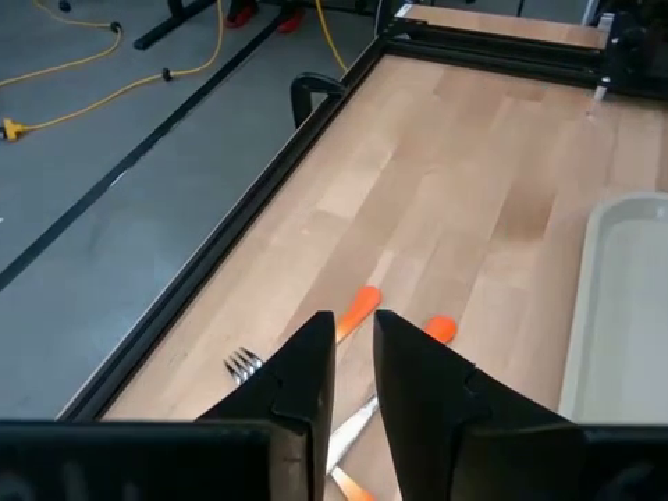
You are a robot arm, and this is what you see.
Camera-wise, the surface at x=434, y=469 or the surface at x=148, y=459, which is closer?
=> surface at x=148, y=459
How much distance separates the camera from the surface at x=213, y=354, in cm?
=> 40.3
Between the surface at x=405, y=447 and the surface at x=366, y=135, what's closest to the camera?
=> surface at x=405, y=447
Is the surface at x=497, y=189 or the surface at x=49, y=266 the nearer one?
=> surface at x=497, y=189
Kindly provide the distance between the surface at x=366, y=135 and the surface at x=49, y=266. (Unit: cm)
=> 153.7
